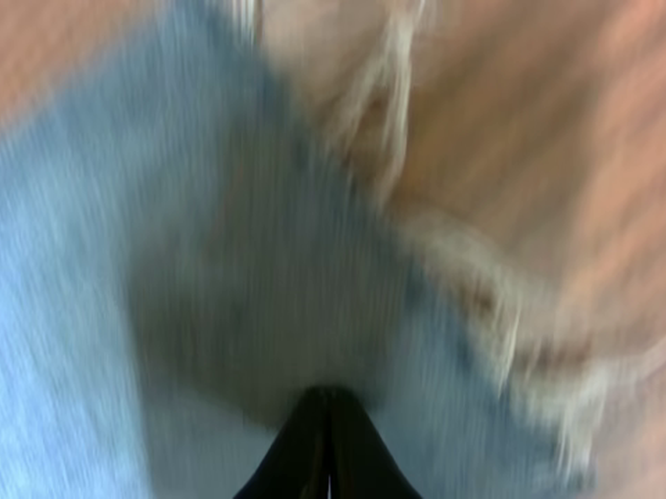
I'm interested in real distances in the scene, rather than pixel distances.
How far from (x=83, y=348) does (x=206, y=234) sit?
3.8cm

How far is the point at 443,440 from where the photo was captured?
0.099m

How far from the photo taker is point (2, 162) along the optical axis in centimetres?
8.5

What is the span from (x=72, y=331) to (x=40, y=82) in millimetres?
50

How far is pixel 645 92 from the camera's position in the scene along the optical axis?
8.0 centimetres

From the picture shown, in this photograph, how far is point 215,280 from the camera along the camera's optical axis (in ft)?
0.294

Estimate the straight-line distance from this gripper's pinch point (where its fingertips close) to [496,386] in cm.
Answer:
3.6

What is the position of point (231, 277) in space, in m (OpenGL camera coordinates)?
(-0.020, -0.006, -0.089)

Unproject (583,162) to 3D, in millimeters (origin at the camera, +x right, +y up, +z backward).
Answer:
(47, 16, -84)

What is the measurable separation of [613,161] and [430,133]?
3.5cm

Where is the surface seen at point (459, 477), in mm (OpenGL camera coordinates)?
(29, -52, -102)

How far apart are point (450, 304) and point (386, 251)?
0.017m

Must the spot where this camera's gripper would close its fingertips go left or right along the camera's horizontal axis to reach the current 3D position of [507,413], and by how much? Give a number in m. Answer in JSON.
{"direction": "right", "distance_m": 0.039}

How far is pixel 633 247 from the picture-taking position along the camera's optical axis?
88 millimetres

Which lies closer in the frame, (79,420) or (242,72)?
(242,72)

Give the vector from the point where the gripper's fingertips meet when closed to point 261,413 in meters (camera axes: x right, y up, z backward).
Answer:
(-0.014, -0.001, -0.003)

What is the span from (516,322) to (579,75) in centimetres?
4.8

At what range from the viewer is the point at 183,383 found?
0.096 meters

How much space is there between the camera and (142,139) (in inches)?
3.29

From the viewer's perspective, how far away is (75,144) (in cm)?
8.4

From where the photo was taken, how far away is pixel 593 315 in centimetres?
9.2

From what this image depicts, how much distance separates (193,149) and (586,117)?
0.237 feet
